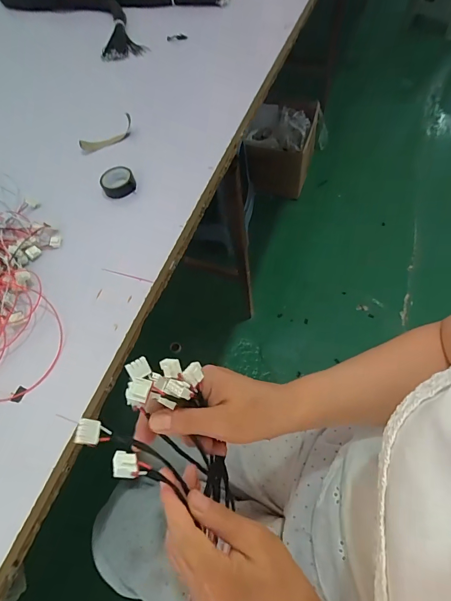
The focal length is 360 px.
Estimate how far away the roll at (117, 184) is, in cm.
56.3
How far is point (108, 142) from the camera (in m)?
0.630
